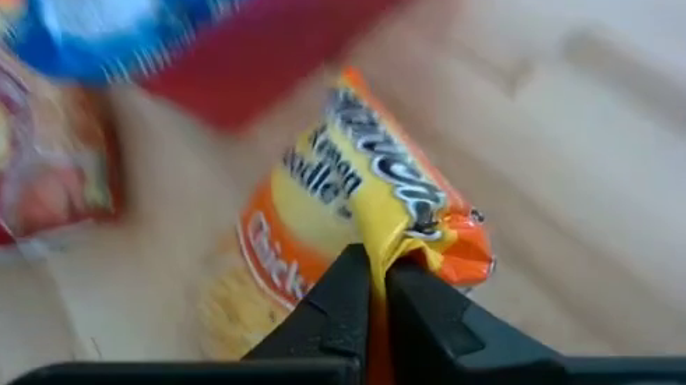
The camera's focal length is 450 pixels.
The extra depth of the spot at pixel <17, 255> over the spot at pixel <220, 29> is 8.5 cm.
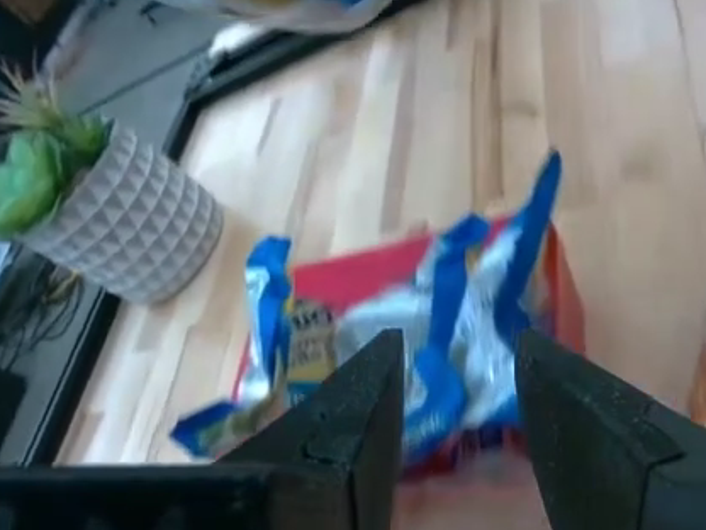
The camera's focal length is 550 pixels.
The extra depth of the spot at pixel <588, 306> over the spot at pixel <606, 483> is 21.6 cm.
